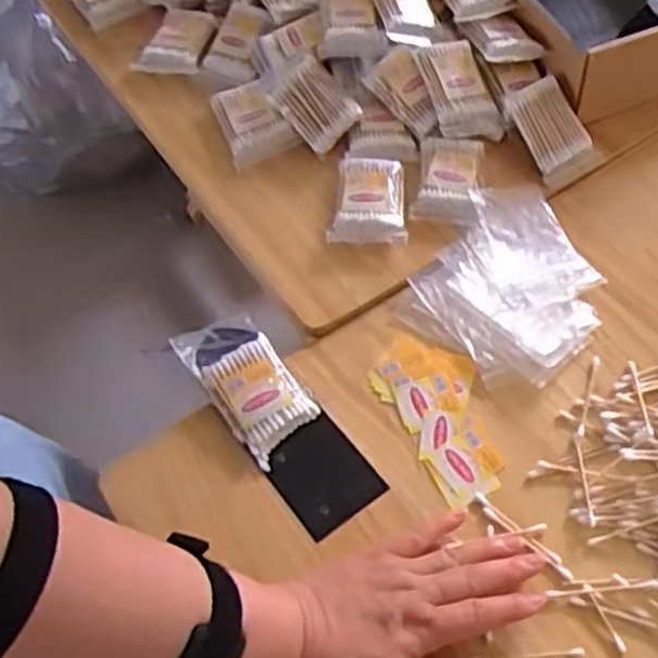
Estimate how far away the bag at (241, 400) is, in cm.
58.1
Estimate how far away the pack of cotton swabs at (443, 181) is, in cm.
67.5
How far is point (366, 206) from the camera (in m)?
0.656
